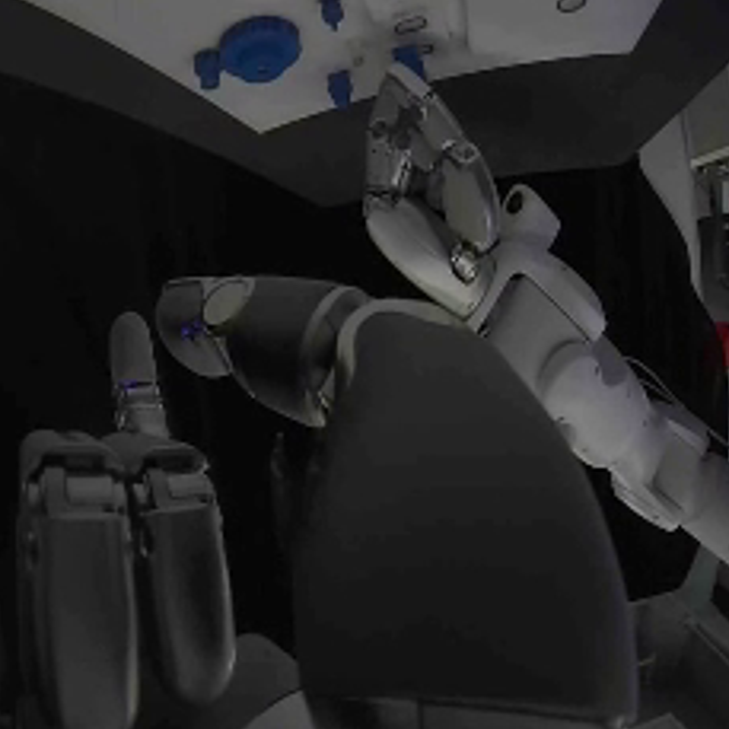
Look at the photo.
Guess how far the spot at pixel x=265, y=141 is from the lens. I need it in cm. 47.8cm
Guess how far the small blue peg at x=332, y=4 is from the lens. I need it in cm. 24.6cm
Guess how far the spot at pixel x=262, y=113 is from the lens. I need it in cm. 39.9cm
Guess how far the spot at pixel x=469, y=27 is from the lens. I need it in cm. 29.4cm
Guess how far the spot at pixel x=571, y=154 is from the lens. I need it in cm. 64.2cm
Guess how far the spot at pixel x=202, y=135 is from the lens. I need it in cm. 42.0cm
